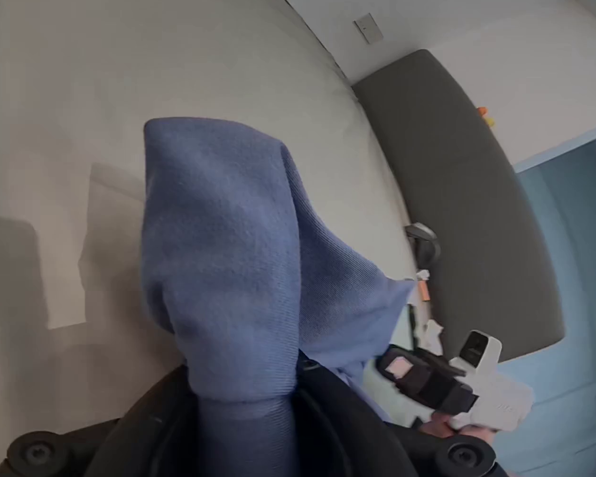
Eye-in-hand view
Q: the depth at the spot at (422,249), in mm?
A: 924 millimetres
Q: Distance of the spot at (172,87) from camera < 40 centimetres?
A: Yes
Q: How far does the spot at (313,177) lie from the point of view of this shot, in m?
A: 0.334 metres
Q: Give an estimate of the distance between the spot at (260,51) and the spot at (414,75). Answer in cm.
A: 117.1 centimetres
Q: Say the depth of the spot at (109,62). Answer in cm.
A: 11.8 centimetres
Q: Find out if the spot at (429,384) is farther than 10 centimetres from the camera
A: Yes
